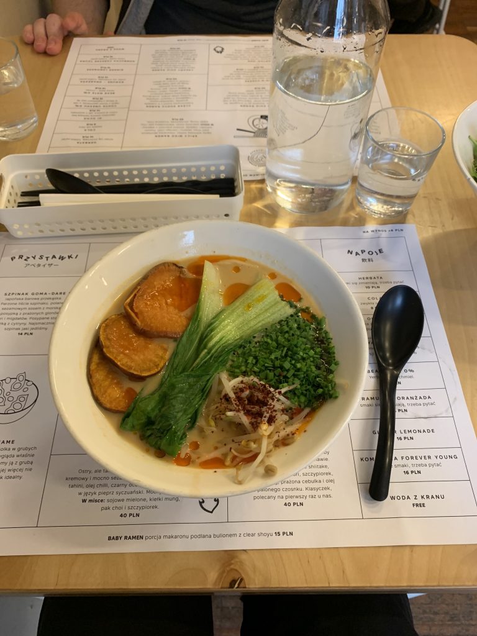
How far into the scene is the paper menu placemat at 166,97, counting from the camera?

26.6 in

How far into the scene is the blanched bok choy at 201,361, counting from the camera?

17.3 in

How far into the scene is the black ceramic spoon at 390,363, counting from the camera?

18.7 in

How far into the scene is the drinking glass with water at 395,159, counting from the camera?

21.7 in

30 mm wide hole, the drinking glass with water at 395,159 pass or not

no

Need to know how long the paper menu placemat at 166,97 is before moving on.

14.0 in

